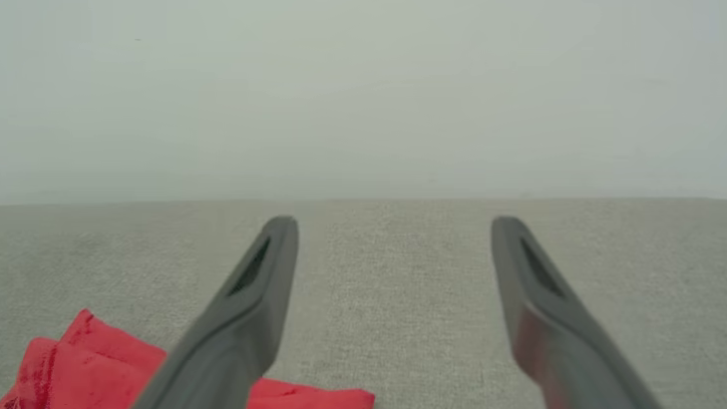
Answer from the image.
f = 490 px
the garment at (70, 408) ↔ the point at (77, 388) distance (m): 0.011
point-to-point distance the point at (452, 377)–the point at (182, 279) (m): 0.246
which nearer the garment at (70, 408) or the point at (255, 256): point at (255, 256)
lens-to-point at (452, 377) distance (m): 0.305
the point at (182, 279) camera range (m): 0.425
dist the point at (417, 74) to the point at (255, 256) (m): 0.553
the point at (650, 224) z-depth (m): 0.434
